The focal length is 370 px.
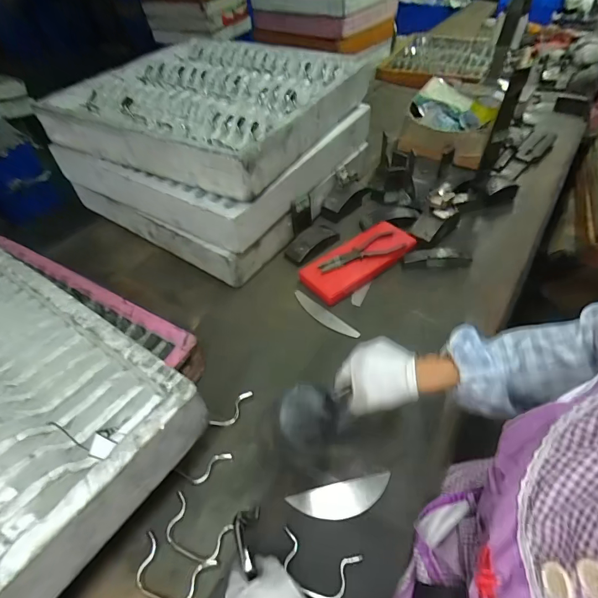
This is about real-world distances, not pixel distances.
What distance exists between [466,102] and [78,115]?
1068 mm

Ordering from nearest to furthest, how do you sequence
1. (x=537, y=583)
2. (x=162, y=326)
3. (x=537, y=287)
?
(x=537, y=583), (x=162, y=326), (x=537, y=287)

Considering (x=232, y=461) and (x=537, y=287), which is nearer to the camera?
(x=232, y=461)

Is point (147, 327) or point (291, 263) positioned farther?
point (291, 263)

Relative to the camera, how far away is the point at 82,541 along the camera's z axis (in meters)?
0.346

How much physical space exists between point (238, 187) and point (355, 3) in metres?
1.592

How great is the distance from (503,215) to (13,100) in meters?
2.593

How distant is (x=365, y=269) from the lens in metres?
0.741

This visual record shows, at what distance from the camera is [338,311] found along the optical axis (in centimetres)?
69.9

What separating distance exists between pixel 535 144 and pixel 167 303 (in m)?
1.143

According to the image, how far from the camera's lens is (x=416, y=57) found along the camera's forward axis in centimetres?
166.7

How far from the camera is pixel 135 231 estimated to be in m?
0.869

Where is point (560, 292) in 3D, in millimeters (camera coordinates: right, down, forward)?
(1009, -25, 1429)

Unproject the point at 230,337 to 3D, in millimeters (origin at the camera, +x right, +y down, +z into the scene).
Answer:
(-123, 70, 662)

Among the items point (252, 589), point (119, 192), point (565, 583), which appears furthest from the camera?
point (119, 192)

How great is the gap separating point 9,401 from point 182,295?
0.376 metres

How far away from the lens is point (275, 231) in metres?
0.774

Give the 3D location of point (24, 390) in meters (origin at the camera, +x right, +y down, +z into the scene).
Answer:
(-0.334, 0.112, 0.446)

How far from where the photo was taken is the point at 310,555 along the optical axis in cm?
43.0

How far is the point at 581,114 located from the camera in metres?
1.399

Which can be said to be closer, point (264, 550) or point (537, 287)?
point (264, 550)

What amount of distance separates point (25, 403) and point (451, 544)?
52.5cm

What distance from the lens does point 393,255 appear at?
76.2 cm
